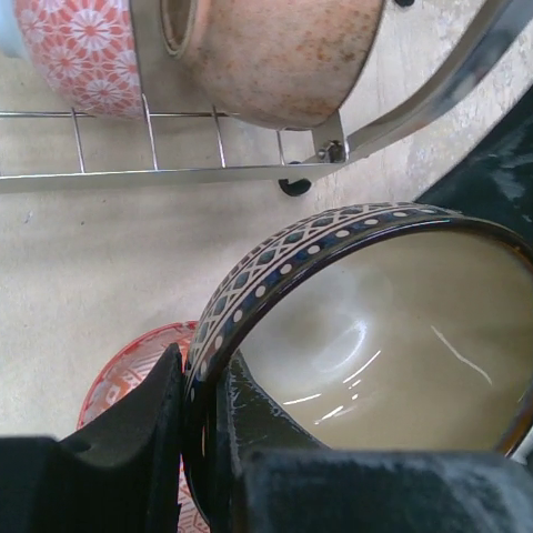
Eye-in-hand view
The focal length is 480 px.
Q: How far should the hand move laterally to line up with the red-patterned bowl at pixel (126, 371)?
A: left by 4.6 cm
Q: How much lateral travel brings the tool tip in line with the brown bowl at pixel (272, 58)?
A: right by 2.4 cm
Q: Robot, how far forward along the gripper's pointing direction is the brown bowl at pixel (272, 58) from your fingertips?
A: 10.7 cm
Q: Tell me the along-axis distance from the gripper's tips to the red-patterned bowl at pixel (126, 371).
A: 4.3 cm
